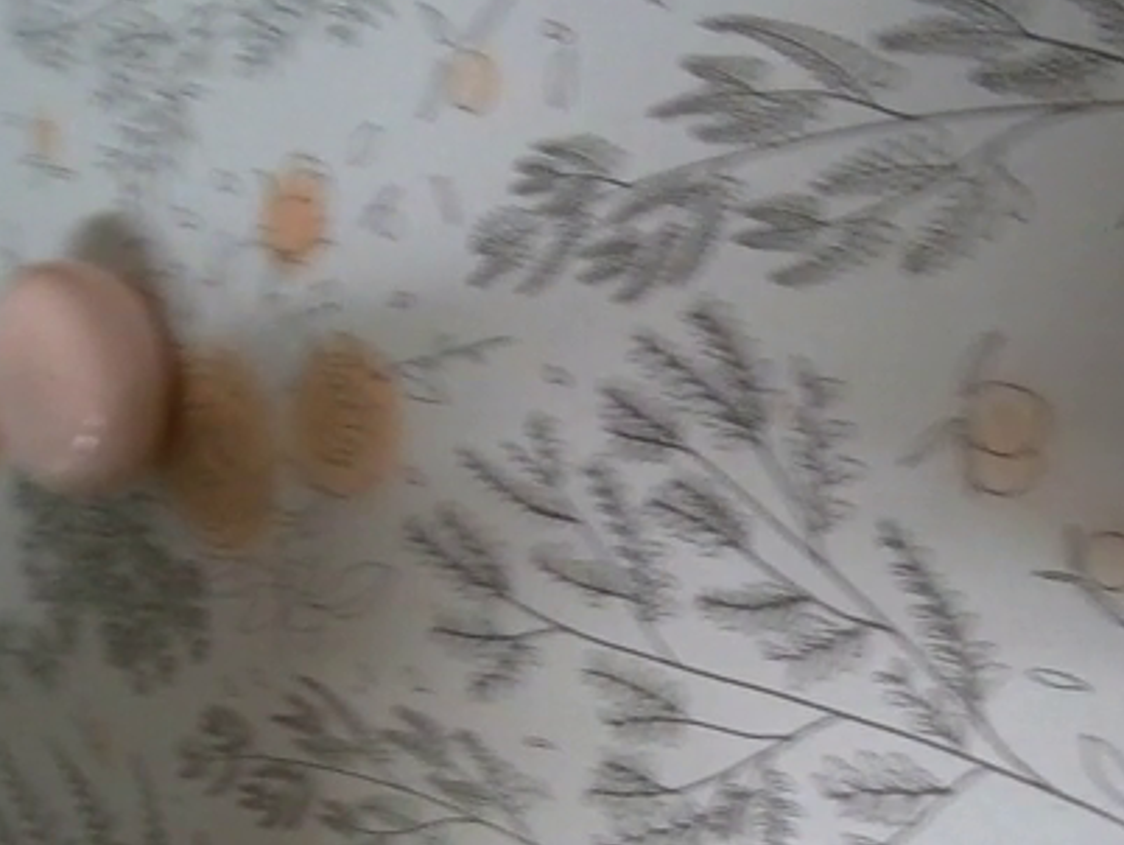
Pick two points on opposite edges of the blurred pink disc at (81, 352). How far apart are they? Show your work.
Real size ≈ 4.7 cm
Edges: (81, 261), (81, 491)
Apparent size = 491 - 261 = 230 px
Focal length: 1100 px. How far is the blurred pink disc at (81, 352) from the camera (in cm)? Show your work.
Distance from the camera = focal length × real size / apparent size = 1100 × 4.7 / 230 = 22.5 cm
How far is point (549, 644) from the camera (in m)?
0.177
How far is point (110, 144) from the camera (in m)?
0.231
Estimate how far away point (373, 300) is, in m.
0.190
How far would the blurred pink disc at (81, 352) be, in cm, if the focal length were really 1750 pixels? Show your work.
Distance from the camera = focal length × real size / apparent size = 1750 × 4.7 / 230 = 35.8 cm
